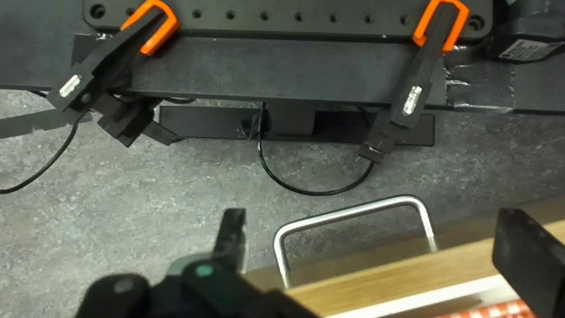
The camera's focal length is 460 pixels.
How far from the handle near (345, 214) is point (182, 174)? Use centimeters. approx. 83.2 centimeters
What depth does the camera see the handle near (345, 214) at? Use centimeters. approx. 32.5 centimeters
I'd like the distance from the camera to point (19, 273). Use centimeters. approx. 111.3 centimeters
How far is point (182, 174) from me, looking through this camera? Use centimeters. approx. 110.6 centimeters
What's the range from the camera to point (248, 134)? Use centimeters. approx. 102.4 centimeters
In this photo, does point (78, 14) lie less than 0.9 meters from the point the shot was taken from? yes
